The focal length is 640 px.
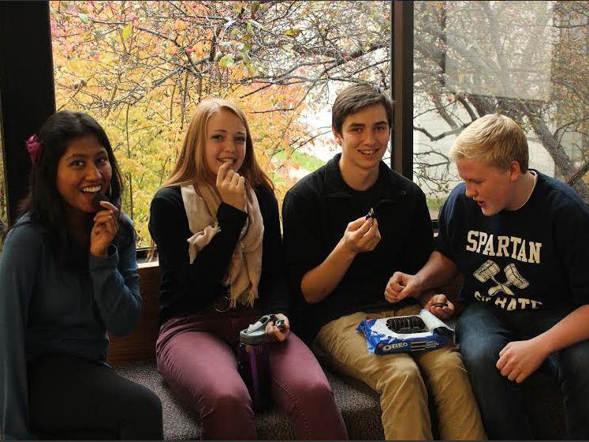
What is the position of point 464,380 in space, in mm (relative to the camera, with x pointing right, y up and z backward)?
(478, -446, -1795)

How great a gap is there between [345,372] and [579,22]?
2116mm

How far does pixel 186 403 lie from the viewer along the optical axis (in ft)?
5.91

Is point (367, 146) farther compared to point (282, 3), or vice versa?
point (282, 3)

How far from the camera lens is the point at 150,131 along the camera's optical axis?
2.36 m

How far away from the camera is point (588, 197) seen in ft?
9.98

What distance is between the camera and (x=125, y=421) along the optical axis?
1.59 m

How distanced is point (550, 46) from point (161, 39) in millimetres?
1816

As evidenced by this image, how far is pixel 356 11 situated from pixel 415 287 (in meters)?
1.25

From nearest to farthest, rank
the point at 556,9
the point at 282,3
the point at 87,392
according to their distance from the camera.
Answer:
the point at 87,392 < the point at 282,3 < the point at 556,9

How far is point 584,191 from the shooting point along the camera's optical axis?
3.04 m

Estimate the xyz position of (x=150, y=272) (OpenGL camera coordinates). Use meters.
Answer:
(-0.49, -0.18, -2.19)

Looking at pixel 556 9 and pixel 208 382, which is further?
pixel 556 9

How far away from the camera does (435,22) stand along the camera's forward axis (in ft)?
9.13

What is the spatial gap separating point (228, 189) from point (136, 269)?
357mm

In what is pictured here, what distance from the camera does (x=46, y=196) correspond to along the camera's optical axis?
66.9 inches

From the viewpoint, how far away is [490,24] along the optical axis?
296cm

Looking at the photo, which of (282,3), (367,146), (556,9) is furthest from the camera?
(556,9)

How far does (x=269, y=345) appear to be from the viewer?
1885 millimetres

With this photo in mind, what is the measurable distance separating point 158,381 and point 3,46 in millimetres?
1154

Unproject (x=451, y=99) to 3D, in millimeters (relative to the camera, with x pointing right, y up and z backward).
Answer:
(692, 537, -2824)

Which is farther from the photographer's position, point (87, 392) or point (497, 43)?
point (497, 43)

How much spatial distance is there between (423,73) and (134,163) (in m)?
1.27
